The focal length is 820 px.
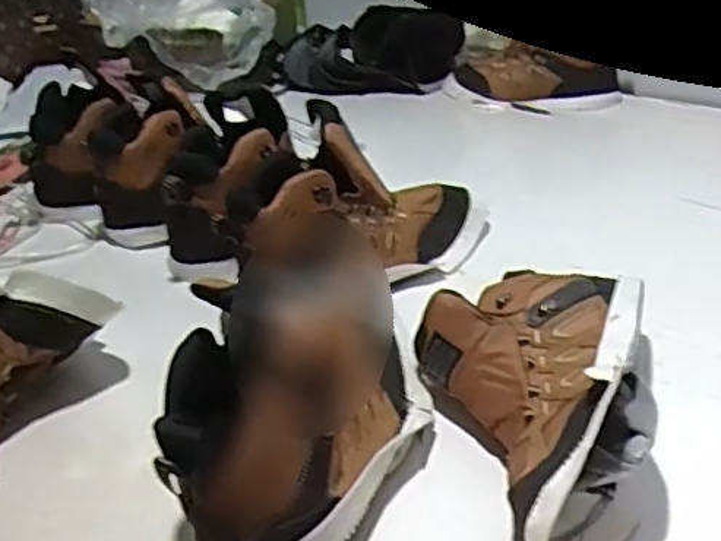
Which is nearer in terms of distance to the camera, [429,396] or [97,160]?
[429,396]

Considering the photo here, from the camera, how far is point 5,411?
665 millimetres

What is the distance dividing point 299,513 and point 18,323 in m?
0.30

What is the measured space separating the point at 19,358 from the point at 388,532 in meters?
0.34

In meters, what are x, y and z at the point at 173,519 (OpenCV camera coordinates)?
(-0.131, 0.175, 0.566)

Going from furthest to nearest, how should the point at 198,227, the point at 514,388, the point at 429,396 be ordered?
the point at 198,227, the point at 429,396, the point at 514,388

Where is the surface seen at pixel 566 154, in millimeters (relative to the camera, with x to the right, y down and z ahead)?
(303, -171, 1210)

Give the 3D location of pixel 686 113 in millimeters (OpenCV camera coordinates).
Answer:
(491, -237, 1246)

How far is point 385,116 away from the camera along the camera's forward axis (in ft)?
4.68

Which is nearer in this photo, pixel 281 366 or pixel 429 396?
pixel 281 366

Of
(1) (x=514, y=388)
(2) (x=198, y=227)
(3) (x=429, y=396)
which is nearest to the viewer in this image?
(1) (x=514, y=388)

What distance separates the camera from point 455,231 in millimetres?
890

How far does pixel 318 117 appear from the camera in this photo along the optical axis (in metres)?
0.79

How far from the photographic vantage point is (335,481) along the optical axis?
20.48 inches

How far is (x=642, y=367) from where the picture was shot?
68.5 cm

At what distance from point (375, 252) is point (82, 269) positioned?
1.187 ft

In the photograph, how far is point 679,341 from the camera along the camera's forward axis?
712mm

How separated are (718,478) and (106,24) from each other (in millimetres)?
1135

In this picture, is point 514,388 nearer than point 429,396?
Yes

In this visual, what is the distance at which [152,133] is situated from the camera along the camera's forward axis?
3.026ft

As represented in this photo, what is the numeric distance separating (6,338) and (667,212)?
0.73m

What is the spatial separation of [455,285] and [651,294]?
0.19m

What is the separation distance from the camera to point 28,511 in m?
0.58
